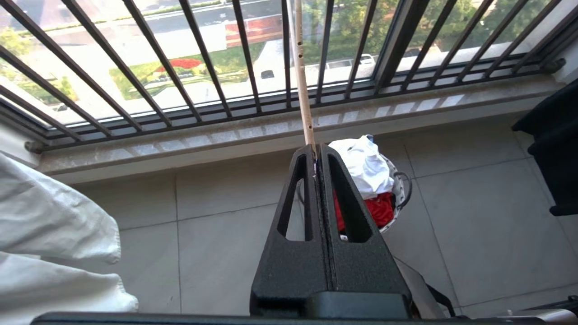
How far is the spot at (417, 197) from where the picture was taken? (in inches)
about 56 in
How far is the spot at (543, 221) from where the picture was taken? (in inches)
about 54 in
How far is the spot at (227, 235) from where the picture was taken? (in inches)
about 55 in
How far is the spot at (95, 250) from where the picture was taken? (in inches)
about 34 in
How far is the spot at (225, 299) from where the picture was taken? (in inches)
about 52 in
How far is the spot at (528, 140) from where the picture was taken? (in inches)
about 60 in
